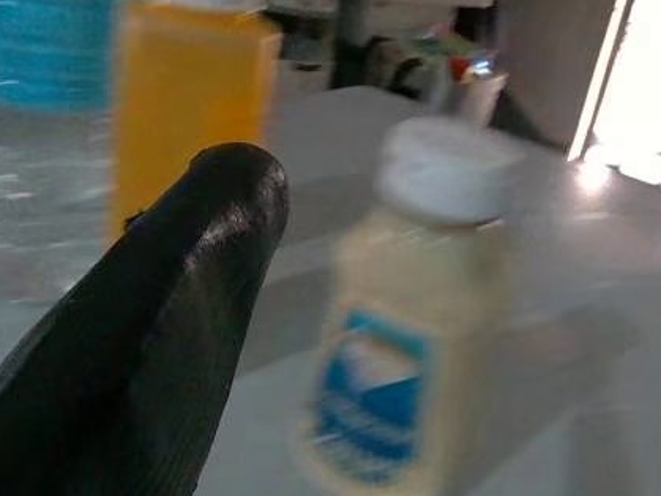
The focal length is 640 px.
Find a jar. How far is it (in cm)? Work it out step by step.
Location: (409, 318)
Edge pixels: (334, 296), (495, 334)
Span in the image = √((495 − 334)² + (334 − 296)²) = 165 px
Actual span ≈ 5.3 cm
Distance = focal length × actual span / span in the image = 640 × 5.3 / 165 = 20.6 cm
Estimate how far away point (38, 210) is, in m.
0.268
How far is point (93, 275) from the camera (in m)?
0.067
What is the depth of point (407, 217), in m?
0.189
